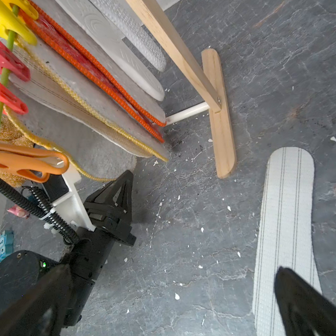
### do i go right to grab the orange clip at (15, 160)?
no

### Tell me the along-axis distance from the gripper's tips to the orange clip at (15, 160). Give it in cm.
Still 6.7 centimetres.

